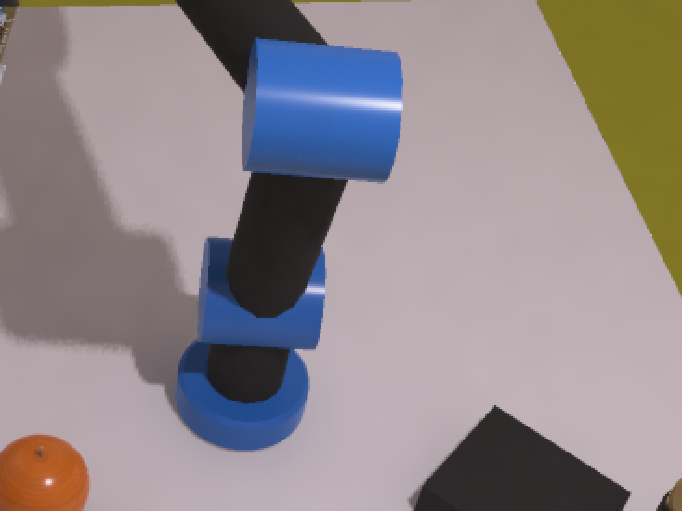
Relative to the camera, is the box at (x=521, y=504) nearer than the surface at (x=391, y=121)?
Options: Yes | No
No
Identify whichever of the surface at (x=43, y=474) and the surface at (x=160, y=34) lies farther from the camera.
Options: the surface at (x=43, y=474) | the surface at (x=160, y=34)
the surface at (x=160, y=34)
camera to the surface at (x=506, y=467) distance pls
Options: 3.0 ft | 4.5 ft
4.5 ft
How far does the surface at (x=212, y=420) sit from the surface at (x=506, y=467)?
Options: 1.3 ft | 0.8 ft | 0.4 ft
0.8 ft
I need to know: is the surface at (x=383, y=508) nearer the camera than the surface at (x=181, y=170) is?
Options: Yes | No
Yes
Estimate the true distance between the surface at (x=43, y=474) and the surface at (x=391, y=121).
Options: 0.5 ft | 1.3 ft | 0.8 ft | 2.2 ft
1.3 ft
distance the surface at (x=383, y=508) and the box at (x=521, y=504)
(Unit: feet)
0.4 ft.
